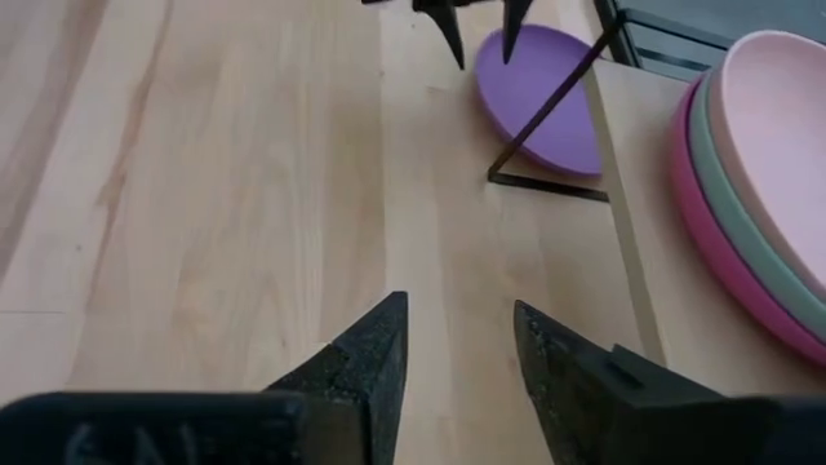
The lateral offset of the mint green plate at <772, 271> from the gripper fingertips is 13.8 centimeters to the right.
For the TCP to aim directly at the purple plate at <518, 84>, the required in-plane correction is 9.8 centimeters to the right and 5.0 centimeters up.
